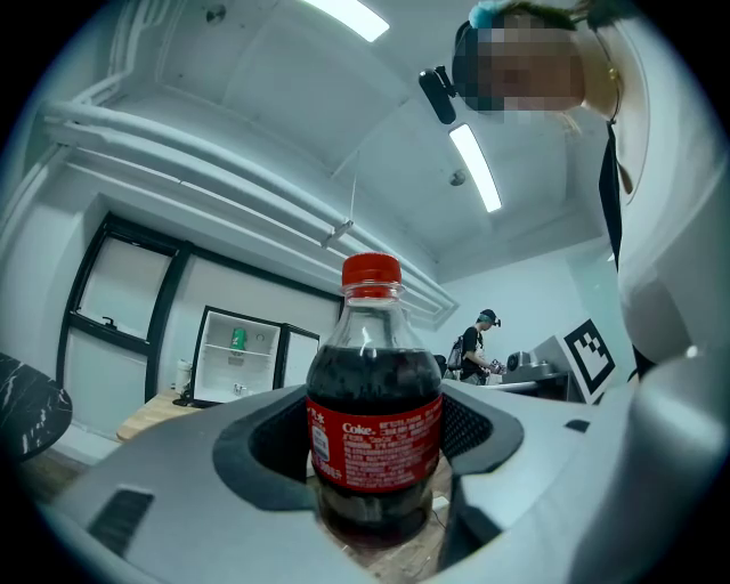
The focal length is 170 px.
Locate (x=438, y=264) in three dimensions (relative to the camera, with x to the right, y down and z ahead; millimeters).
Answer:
(1514, -646, 3463)

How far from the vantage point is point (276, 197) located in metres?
1.06

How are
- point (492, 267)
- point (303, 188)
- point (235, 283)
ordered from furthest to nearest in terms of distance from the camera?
1. point (492, 267)
2. point (303, 188)
3. point (235, 283)

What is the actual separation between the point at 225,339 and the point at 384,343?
1130 millimetres

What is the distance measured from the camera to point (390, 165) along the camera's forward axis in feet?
6.21

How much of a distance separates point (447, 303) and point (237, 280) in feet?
9.66

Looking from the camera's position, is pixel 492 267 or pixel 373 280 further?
pixel 492 267

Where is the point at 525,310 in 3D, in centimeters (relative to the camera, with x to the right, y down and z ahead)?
(239.3, 24.8, 205.9)

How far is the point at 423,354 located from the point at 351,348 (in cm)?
3.4

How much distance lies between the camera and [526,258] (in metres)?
2.21

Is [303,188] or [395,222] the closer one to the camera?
[303,188]

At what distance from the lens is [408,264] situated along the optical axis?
176.5cm

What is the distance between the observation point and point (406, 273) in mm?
2046

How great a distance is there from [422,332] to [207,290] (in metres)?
2.84

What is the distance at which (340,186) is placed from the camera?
1.98 meters

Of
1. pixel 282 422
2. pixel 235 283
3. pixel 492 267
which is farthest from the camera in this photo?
pixel 492 267

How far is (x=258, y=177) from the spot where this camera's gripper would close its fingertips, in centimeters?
123.2

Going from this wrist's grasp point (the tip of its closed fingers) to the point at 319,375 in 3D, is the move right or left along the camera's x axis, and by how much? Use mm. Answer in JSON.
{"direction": "left", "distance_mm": 30}

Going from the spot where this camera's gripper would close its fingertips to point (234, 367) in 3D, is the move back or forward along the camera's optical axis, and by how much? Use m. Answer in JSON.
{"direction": "forward", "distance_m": 0.693}

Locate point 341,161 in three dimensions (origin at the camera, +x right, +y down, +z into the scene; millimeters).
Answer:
(-314, -1639, 1793)

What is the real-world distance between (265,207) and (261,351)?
98.6 centimetres

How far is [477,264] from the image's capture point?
2842 millimetres

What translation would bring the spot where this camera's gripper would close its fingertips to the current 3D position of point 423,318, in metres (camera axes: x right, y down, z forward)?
(0.963, 0.366, 2.745)

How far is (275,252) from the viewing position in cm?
134.1

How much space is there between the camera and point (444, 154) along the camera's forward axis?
5.492 feet

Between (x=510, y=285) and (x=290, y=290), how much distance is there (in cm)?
318.6

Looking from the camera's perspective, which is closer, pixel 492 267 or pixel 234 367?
pixel 234 367
